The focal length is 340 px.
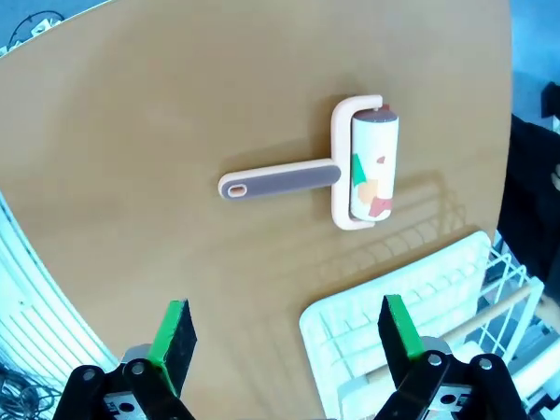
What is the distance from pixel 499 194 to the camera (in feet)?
1.400

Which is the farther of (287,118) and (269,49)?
(287,118)

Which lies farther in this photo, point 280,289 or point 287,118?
point 280,289

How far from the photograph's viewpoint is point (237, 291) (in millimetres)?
376

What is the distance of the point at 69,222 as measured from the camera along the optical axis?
0.930 ft

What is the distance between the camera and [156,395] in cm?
8.0

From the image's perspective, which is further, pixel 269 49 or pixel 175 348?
pixel 269 49

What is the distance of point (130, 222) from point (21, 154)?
127mm

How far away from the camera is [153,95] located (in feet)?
0.841

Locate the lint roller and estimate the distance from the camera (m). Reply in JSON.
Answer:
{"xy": [356, 165], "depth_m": 0.307}

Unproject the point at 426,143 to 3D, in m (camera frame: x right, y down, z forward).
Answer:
(0.163, -0.075, 0.350)

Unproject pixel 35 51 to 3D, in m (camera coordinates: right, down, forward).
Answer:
(-0.202, -0.131, 0.205)

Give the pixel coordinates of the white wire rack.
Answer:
[423, 301]

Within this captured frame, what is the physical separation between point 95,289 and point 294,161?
252 millimetres

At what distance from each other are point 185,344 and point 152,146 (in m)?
0.201

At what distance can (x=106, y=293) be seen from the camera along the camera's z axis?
0.330 meters

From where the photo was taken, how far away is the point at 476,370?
0.086m

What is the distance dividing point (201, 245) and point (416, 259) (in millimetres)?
287

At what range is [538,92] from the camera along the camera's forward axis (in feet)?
4.521
